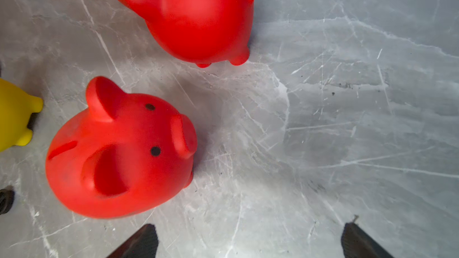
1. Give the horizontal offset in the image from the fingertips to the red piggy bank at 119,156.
Centering the tool tip on the red piggy bank at 119,156 calls for a sideways translation of 9.2 cm left.
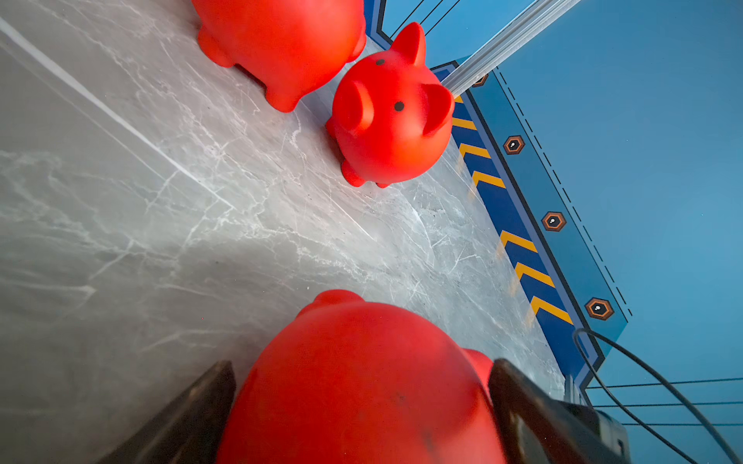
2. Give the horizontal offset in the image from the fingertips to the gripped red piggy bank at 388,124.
Centering the tool tip on the gripped red piggy bank at 388,124 calls for a sideways translation of 1.8 cm right.
